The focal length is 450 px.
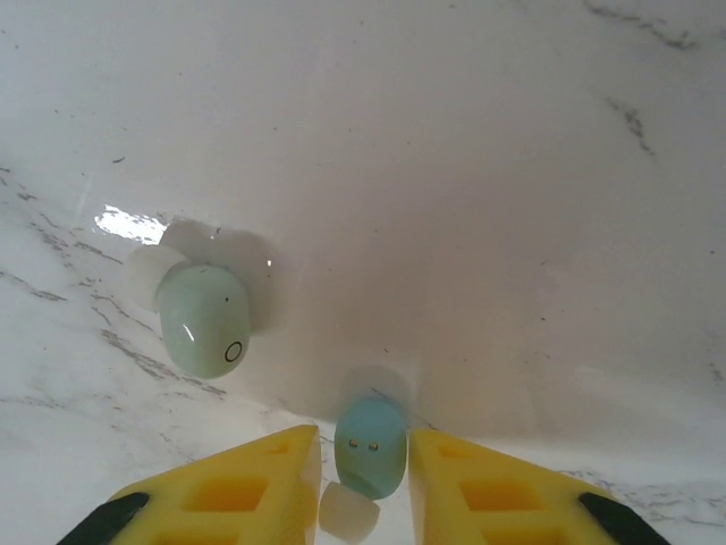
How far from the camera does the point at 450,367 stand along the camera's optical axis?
9.0 cm

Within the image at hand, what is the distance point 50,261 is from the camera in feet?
0.295

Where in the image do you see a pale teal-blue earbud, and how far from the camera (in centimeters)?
[371,443], 9.0 centimeters

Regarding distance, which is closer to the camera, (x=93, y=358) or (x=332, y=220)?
(x=332, y=220)

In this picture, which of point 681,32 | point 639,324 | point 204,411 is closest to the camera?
point 681,32

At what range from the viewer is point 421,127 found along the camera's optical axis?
71 mm

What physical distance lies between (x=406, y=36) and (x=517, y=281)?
0.146 feet

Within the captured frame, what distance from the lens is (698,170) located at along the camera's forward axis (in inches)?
2.71

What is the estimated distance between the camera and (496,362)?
0.291 feet

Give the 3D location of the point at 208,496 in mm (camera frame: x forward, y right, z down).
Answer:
(70, -24, 35)

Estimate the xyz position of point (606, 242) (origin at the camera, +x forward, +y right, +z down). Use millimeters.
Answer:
(76, 41, -6)

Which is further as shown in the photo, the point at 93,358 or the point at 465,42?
the point at 93,358

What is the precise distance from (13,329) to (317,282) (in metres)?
0.072

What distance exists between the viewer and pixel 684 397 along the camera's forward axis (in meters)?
0.087

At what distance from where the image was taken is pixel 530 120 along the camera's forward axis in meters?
0.069

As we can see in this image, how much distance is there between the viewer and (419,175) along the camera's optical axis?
7.4 cm

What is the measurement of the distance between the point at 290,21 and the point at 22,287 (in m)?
0.079

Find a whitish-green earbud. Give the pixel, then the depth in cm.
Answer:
(202, 318), 7.7 cm
